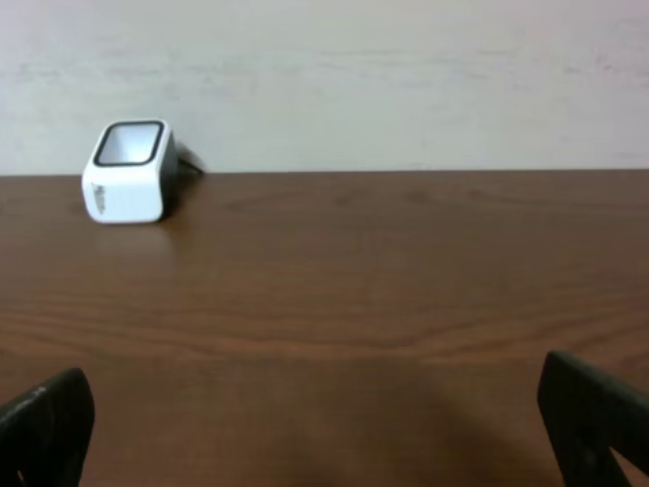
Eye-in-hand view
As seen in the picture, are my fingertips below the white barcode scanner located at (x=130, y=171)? yes
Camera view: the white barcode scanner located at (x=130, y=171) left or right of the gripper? left
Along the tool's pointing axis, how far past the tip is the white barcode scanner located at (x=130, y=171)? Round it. 15 in
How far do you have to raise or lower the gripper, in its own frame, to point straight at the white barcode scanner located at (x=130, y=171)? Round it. down: 2 in
